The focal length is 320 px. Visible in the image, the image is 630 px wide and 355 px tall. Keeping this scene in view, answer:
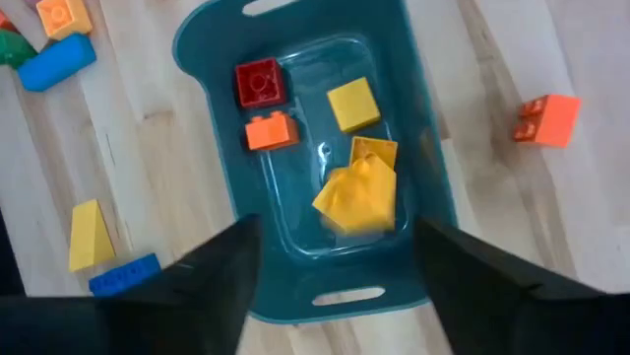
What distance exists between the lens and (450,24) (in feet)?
0.794

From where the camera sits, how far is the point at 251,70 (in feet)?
0.822

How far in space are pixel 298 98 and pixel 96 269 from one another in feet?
0.875

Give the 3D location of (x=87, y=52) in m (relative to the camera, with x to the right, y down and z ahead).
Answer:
(-0.212, -0.115, 0.297)

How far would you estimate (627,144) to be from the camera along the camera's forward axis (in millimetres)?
223

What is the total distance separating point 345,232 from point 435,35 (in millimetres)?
169

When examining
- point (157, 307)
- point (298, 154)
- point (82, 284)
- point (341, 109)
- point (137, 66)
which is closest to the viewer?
point (157, 307)

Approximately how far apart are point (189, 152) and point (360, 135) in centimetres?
15.6

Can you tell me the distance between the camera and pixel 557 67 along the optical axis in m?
0.229

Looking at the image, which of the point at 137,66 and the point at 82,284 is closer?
the point at 137,66

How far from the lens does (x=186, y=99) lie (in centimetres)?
28.9

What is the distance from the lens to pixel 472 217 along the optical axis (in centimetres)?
24.7

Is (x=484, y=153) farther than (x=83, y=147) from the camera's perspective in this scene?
No

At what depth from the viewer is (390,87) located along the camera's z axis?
9.50 inches

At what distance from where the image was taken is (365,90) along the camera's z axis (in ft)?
0.737

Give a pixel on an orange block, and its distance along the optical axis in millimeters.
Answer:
(546, 118), 204 millimeters

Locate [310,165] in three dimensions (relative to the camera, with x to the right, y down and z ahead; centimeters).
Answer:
(-0.2, -0.9, 26.6)

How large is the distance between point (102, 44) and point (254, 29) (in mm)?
179
